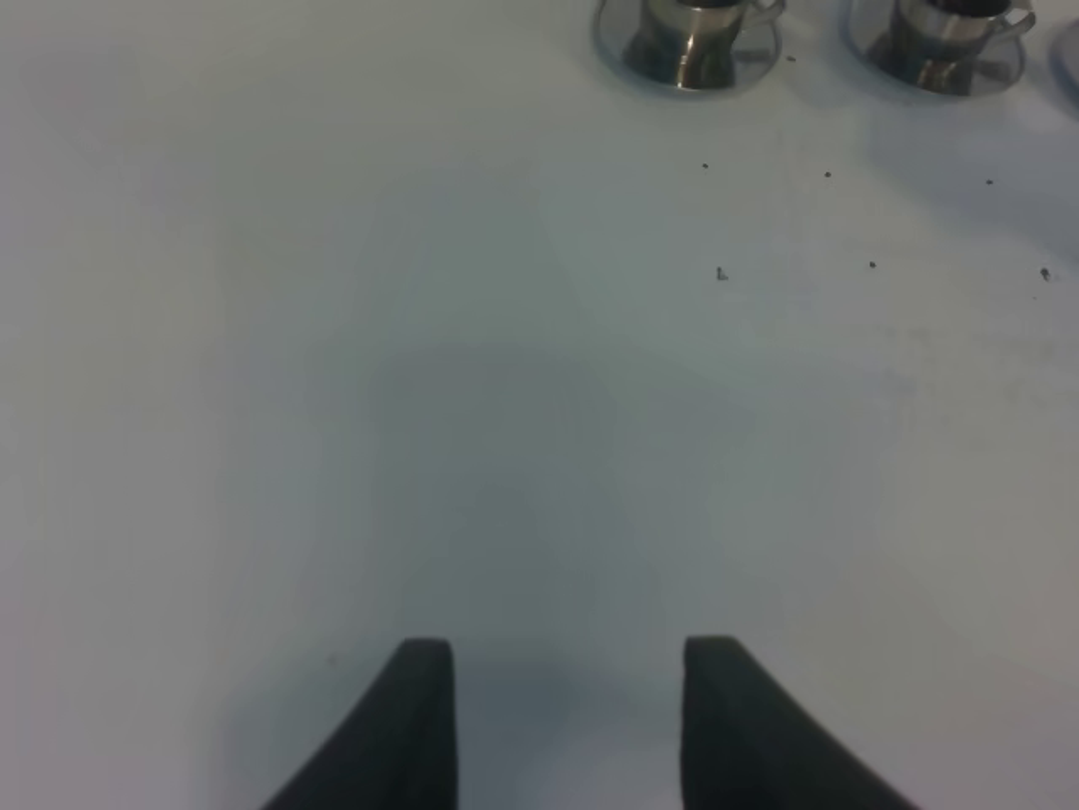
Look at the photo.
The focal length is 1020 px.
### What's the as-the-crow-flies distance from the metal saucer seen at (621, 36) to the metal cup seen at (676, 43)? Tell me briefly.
Around 0.031 metres, point to point.

